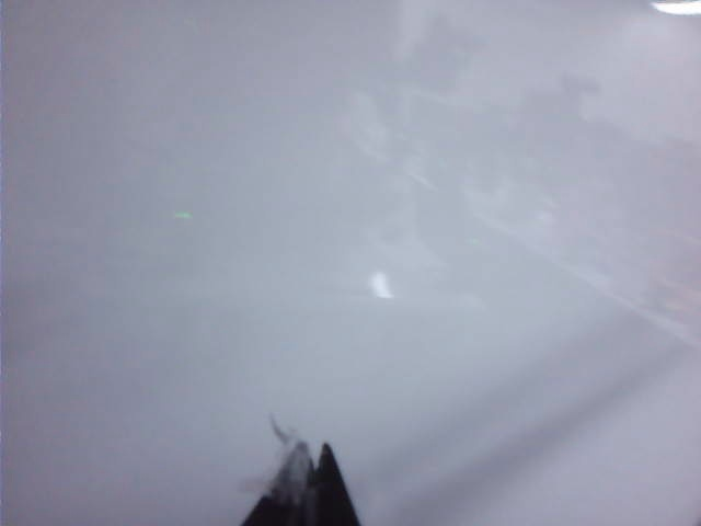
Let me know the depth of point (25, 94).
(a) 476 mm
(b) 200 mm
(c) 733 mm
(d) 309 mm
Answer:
a
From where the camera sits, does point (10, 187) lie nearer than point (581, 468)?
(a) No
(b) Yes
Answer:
b
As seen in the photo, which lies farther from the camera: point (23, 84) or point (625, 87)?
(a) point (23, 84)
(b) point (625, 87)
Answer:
b
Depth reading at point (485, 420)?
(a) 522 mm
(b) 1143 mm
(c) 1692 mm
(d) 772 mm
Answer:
a
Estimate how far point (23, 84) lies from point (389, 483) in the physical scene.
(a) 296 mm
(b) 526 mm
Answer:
b
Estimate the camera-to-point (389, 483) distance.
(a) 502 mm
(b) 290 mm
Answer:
a
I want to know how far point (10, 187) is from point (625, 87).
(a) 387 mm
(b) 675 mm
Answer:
b
